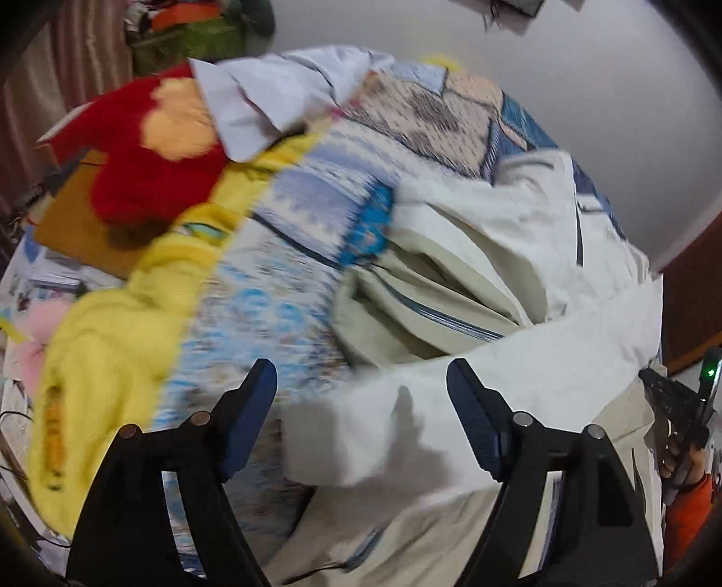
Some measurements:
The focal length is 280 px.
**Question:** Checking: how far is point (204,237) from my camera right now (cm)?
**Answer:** approx. 18.8 centimetres

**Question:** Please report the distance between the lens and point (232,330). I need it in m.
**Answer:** approx. 0.146 metres

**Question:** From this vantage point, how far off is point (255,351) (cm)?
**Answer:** approx. 14.9 centimetres

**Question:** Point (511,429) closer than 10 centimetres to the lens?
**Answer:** yes

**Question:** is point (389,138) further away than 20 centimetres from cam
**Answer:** yes

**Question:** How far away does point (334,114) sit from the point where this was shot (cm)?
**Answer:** approx. 33.1 centimetres

